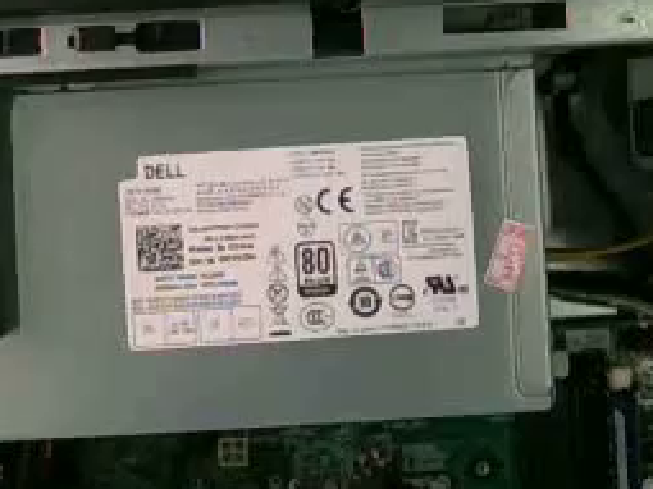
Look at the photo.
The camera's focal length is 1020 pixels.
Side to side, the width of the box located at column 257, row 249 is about 7.7 cm.
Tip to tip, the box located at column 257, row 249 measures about 11.4 cm.
